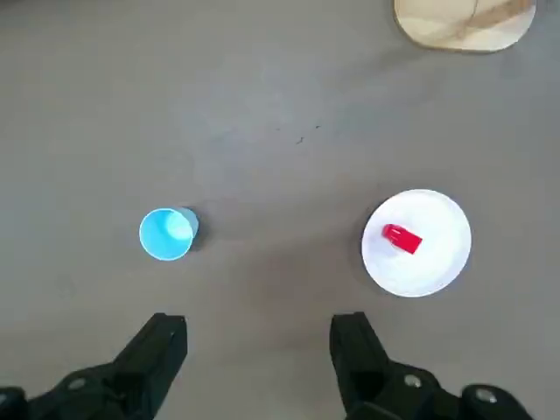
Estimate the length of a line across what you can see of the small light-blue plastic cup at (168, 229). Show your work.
Physical span: about 8.5 cm
Edge pixels: (168, 208), (168, 260)
Apparent span = 260 - 208 = 52 px
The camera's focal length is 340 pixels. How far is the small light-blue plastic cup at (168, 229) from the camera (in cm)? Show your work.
Distance = focal length * physical span / apparent span = 340 * 8.5 / 52 = 55.6 cm
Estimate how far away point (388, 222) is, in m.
0.563
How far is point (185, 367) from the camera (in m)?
0.606
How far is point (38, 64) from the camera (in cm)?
51.7
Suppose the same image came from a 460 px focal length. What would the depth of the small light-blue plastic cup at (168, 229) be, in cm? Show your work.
Distance = focal length * physical span / apparent span = 460 * 8.5 / 52 = 75.2 cm
